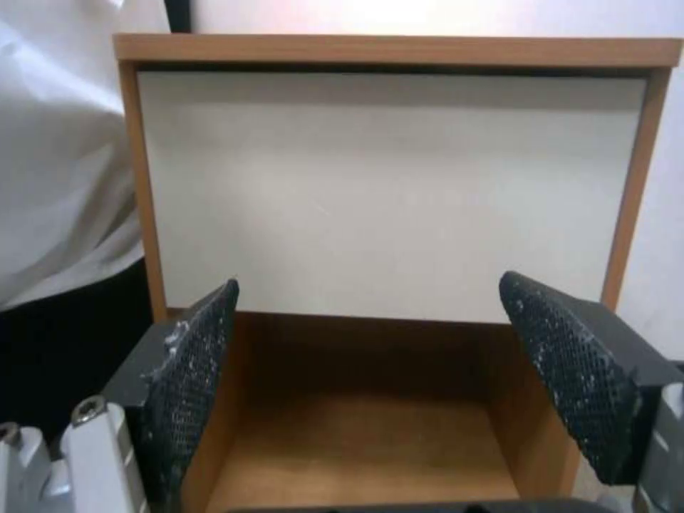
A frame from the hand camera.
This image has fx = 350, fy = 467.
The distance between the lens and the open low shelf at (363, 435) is 0.499 meters.
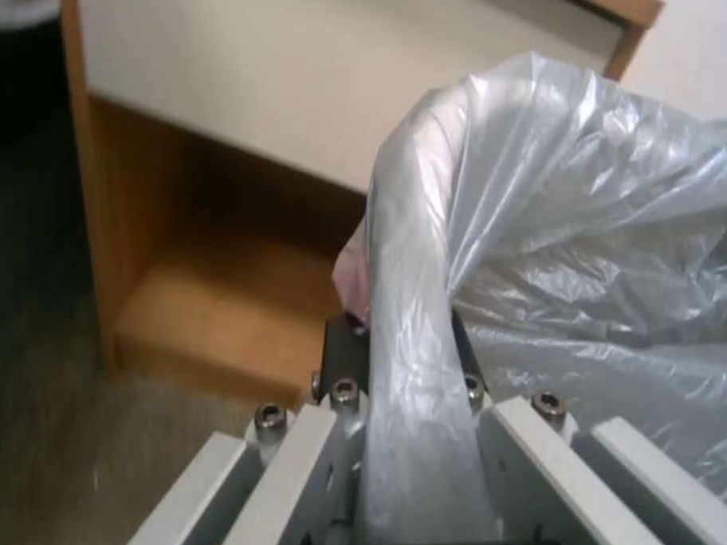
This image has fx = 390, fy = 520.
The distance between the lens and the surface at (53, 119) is 0.444 meters.
